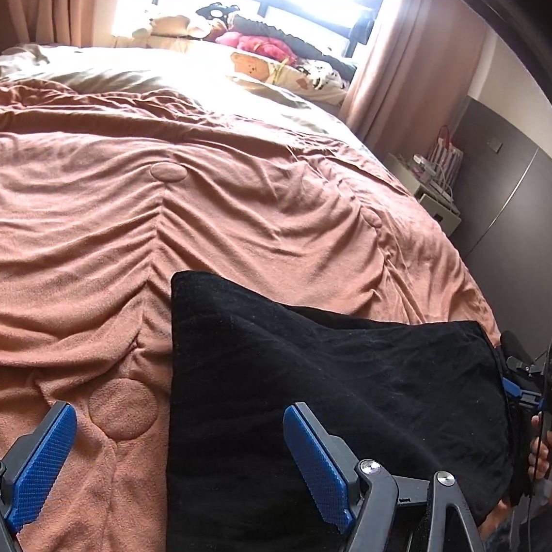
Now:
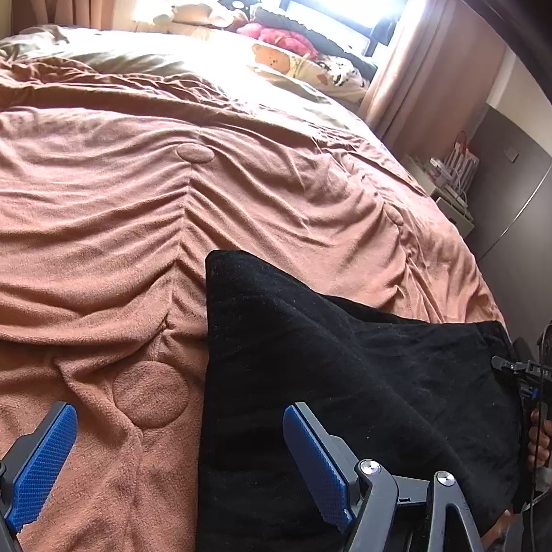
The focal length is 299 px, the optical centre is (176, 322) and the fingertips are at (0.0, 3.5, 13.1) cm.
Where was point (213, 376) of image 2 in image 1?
[176, 390]
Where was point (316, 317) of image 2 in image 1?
[276, 330]
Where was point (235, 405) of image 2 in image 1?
[198, 417]
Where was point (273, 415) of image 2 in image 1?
[230, 423]
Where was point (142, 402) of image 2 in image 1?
[114, 416]
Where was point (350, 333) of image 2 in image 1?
[317, 342]
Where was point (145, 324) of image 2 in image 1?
[115, 345]
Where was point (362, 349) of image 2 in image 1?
[329, 357]
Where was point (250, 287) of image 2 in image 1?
[208, 306]
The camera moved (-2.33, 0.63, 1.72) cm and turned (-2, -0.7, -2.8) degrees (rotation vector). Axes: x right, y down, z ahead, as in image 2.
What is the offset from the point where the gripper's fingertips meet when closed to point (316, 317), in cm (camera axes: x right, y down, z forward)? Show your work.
Match in image 1: (276, 330)
Lens distortion: too large to triangulate
Depth ≈ 22.2 cm
Right of the camera ≈ 11.2 cm
Down from the camera ≈ -0.4 cm
From the fingertips = (right, down, depth) - fingertips = (11.2, -0.4, 22.2) - (0.0, 3.5, 13.1) = (11.2, -3.9, 9.1) cm
Would the fingertips close on that exact spot? no
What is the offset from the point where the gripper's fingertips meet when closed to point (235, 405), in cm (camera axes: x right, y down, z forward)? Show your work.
Match in image 1: (198, 417)
Lens distortion: small
Corrected for the turn = (198, 417) rotated by (2, 0.7, 2.8) degrees = (197, 407)
Shift in x = 197 - 235 = -38 px
Pixels from centre = 197 - 176 = 21 px
Depth = (focal length · move right - pixels from centre · move ahead) / shift = (299 · (-2.33) - 21 · 1.72) / (-38) = (-696.67 - 36.12) / (-38) = -732.79 / (-38) = 19.3 cm
Right of the camera ≈ 4.0 cm
Down from the camera ≈ 5.6 cm
From the fingertips = (right, down, depth) - fingertips = (4.0, 5.6, 19.3) - (0.0, 3.5, 13.1) = (4.0, 2.1, 6.2) cm
Would the fingertips close on that exact spot? no
